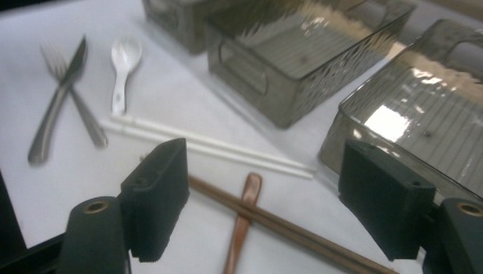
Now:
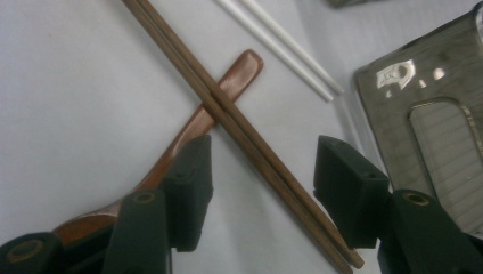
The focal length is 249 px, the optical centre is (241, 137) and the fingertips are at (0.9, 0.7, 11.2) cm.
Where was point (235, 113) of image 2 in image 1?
[259, 211]
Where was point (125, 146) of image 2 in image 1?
[204, 261]
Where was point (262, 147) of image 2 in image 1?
[285, 223]
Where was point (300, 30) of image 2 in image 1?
[273, 149]
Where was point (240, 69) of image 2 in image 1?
[250, 185]
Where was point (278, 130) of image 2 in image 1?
[290, 210]
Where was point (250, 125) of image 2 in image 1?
[271, 214]
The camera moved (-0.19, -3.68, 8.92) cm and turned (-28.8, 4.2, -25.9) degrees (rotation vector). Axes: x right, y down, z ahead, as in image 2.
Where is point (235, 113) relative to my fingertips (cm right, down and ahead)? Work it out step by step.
In image 1: (259, 211)
Lens distortion: small
Without the rotation = (259, 211) rotated by (28.8, -4.2, 25.9) degrees = (235, 83)
Disparity in y = 83 - 113 = -30 px
Pixels from centre = 83 - 137 = -54 px
Depth = (focal length * move down - pixels from centre * move ahead) / disparity = (249 * (-3.68) - (-54) * 8.92) / (-30) = (-916.32 - (-481.68)) / (-30) = -434.64 / (-30) = 14.5 cm
Right of the camera = (x - centre x) * depth / focal length = (235 - 241) * 14.5 / 249 = -0.3 cm
Down from the camera = (y - centre y) * depth / focal length = (113 - 137) * 14.5 / 249 = -1.4 cm
From the fingertips = (right, down, depth) - fingertips = (-0.3, -1.4, 14.5) - (0.9, 0.7, 11.2) = (-1.2, -2.1, 3.3) cm
If I closed now, would that point be between the fingertips? no
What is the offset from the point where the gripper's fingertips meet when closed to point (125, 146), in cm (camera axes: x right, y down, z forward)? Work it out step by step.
In image 1: (204, 261)
Lens distortion: small
Without the rotation = (204, 261) rotated by (28.8, -4.2, 25.9) degrees = (169, 102)
Disparity in x = 169 - 125 = 44 px
Pixels from centre = 169 - 241 = -72 px
Depth = (focal length * move right - pixels from centre * move ahead) / disparity = (249 * (-0.19) - (-72) * 8.92) / 44 = (-47.31 - (-642.24)) / 44 = 594.93 / 44 = 13.5 cm
Right of the camera = (x - centre x) * depth / focal length = (125 - 241) * 13.5 / 249 = -6.3 cm
Down from the camera = (y - centre y) * depth / focal length = (146 - 137) * 13.5 / 249 = 0.5 cm
From the fingertips = (right, down, depth) - fingertips = (-6.3, 0.5, 13.5) - (0.9, 0.7, 11.2) = (-7.2, -0.2, 2.3) cm
If I closed now, would that point be between the fingertips? no
